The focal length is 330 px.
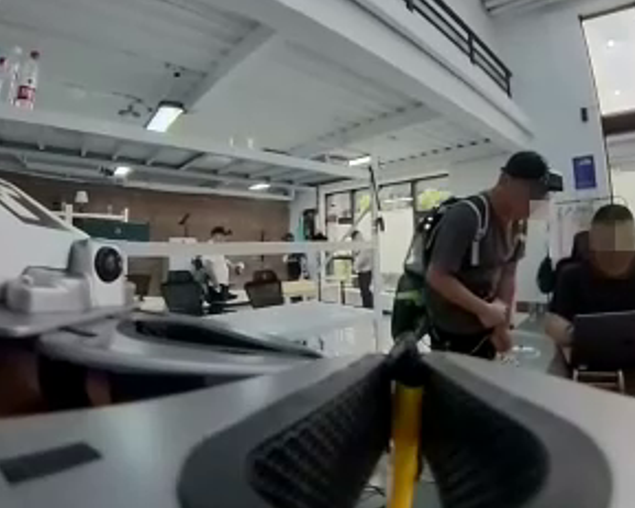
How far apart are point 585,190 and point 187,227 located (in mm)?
6307

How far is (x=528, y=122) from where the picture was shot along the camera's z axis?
131.36 inches

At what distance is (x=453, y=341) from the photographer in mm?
1303

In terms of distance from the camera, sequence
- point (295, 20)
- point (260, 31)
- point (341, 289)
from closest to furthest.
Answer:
point (295, 20) → point (260, 31) → point (341, 289)

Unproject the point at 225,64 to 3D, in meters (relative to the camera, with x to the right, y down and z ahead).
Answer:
(-0.743, -1.347, 2.239)

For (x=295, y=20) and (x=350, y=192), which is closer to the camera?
(x=295, y=20)

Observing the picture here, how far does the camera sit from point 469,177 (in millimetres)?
4296

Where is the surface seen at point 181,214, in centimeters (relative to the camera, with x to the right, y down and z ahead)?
(-245.0, -64.4, 599.6)

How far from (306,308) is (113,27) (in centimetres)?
230.5

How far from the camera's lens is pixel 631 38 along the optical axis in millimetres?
2502

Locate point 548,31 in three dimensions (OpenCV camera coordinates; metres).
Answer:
(3.103, -3.047, 3.174)

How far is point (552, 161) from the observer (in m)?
3.392

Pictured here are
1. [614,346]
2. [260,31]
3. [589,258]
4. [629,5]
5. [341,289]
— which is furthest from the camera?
[341,289]

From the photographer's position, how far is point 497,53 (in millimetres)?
3715

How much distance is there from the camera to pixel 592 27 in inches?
113.72

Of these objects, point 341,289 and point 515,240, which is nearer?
point 515,240

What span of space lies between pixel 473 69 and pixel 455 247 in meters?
2.173

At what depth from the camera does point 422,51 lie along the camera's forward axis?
2.054 metres

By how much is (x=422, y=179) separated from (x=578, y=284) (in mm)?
4078

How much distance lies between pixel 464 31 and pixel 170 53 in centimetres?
298.1

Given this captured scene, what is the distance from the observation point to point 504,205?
1085 millimetres

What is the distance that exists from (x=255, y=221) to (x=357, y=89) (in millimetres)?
4092
